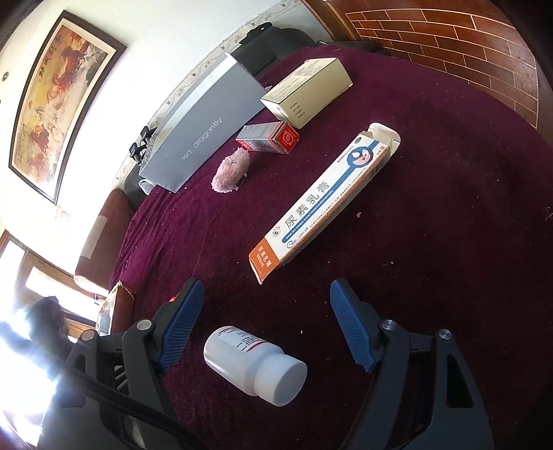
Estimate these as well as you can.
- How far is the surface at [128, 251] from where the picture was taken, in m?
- 0.541 m
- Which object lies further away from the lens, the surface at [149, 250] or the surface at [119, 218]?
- the surface at [119, 218]
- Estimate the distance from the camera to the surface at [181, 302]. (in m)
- 0.089 m
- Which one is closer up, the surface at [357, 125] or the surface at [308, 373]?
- the surface at [308, 373]
